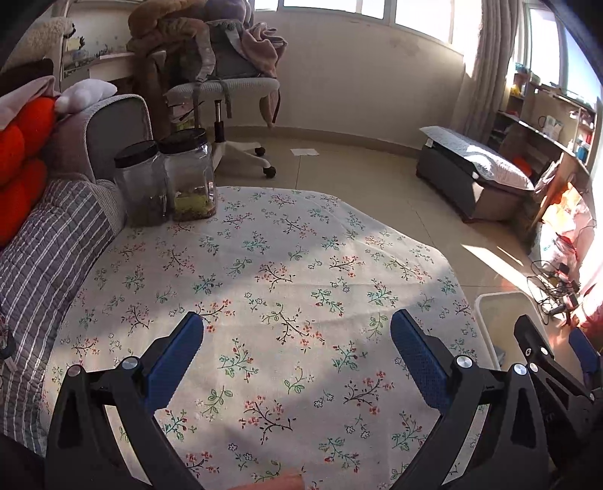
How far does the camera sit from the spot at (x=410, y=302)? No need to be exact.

It's 0.31 m away.

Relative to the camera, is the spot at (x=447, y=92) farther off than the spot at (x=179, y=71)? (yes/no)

yes

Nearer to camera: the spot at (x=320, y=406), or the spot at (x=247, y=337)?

It's the spot at (x=320, y=406).

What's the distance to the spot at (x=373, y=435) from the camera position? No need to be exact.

0.18 m.

